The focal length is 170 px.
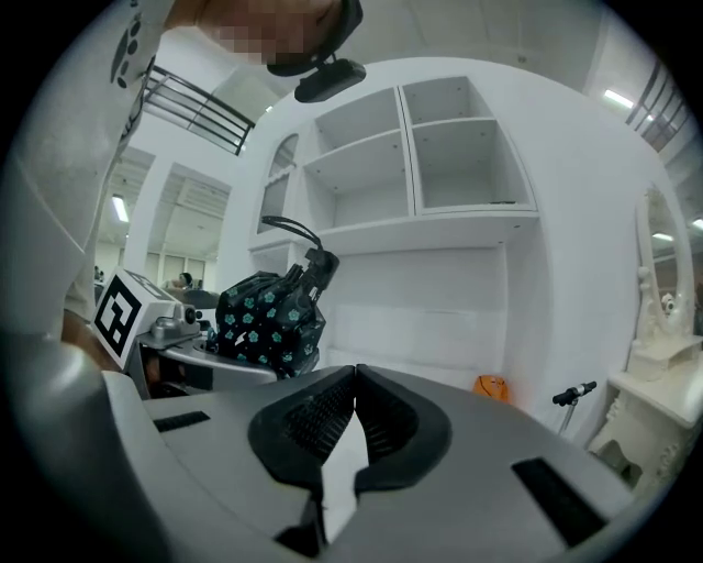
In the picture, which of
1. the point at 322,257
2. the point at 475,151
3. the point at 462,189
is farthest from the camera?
the point at 462,189

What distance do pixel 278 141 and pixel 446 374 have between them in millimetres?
1324

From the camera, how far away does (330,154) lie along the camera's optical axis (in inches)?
20.14

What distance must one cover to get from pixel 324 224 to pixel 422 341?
60.7 cm

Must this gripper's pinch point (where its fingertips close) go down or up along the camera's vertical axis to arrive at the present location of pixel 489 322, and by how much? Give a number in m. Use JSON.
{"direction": "down", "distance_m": 0.080}

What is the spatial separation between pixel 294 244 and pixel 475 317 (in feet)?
2.26

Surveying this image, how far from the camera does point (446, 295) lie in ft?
1.83

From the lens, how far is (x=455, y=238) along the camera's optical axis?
46.0cm

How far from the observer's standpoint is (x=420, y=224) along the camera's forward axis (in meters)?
0.41

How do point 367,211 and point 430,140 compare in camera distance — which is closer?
point 430,140

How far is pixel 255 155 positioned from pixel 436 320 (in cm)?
209.3

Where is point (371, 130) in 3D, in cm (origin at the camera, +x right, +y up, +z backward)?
(7.1, 71.3, -60.3)

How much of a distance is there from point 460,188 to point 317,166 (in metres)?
0.56

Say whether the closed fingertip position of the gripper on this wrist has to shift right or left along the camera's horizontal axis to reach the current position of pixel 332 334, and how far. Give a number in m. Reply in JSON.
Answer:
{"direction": "left", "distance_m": 0.106}

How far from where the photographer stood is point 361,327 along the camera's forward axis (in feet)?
2.29

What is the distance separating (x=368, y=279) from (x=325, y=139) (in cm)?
70.7

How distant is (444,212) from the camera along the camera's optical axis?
359 millimetres

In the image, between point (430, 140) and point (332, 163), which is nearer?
point (430, 140)

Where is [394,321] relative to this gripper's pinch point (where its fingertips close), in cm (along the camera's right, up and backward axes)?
(15.9, -9.4, -53.1)

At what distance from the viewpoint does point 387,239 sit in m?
0.54

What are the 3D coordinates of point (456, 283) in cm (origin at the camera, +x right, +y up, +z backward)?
(36.0, 0.4, -54.6)

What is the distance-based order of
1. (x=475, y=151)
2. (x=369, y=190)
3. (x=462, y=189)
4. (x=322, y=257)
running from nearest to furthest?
(x=322, y=257) < (x=475, y=151) < (x=462, y=189) < (x=369, y=190)

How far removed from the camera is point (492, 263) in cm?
48.8

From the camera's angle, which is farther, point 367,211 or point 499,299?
point 367,211

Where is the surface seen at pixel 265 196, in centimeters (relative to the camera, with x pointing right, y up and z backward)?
(-42.6, 41.2, -66.7)

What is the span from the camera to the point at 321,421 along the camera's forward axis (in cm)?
7.3

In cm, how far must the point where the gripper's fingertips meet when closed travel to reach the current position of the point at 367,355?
62.0
